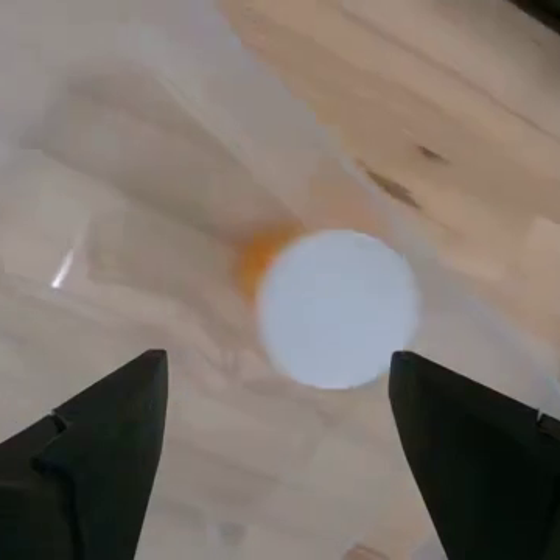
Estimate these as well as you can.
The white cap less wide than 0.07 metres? yes
